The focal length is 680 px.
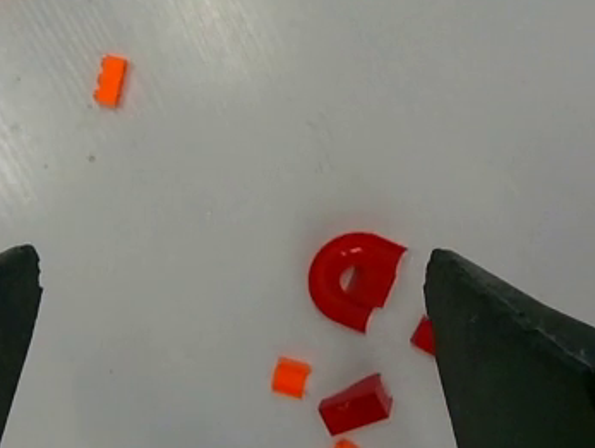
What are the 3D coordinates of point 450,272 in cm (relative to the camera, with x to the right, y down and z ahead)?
(2.9, 0.9, 13.4)

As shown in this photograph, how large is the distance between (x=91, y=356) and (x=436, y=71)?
0.225 m

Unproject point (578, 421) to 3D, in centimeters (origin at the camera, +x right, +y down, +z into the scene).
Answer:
(3.3, 2.3, 8.2)

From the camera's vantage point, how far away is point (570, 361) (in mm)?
88

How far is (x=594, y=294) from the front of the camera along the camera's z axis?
35.9 cm

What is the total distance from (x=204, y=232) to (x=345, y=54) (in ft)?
0.372

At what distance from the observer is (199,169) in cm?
33.3

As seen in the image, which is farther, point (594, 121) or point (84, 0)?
point (594, 121)

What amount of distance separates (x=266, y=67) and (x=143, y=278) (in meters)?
0.122

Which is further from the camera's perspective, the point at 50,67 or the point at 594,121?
the point at 594,121

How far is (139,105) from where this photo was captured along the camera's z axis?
32.7 centimetres

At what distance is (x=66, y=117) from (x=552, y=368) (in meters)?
0.286

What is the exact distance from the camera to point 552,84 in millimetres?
347

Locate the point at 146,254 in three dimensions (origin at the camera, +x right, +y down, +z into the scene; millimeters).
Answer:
(-76, 15, 334)

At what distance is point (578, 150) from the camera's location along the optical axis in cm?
35.1

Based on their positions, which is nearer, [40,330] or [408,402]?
[40,330]

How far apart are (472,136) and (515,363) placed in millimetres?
258

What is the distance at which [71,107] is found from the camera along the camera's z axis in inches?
12.75

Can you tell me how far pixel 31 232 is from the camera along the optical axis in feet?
1.075

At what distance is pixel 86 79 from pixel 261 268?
0.420ft

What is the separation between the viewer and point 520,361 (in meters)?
0.099
